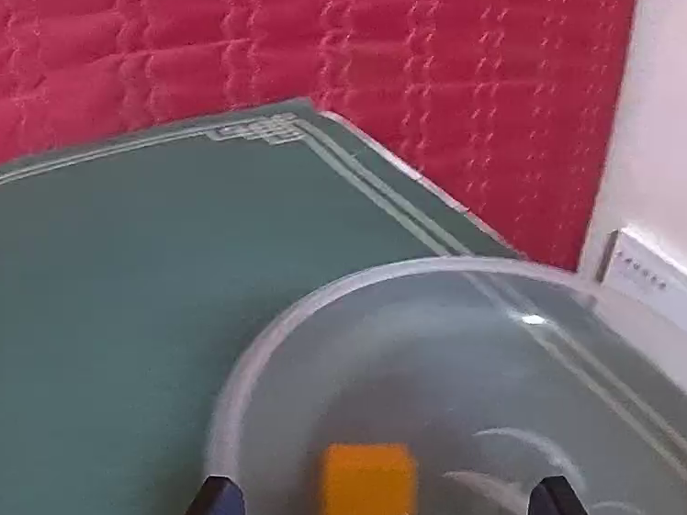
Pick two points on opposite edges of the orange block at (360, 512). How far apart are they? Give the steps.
True size ≈ 3.0 cm
Edge pixels: (318, 512), (413, 512)
Apparent size = 413 - 318 = 95 px
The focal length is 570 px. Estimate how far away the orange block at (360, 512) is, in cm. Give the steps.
Depth = focal length · true size / apparent size = 570 · 3.0 / 95 = 18.0 cm
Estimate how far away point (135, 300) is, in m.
0.282
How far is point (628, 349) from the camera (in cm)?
26.8
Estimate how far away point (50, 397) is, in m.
0.225
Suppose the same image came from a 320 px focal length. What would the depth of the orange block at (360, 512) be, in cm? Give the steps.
Depth = focal length · true size / apparent size = 320 · 3.0 / 95 = 10.1 cm
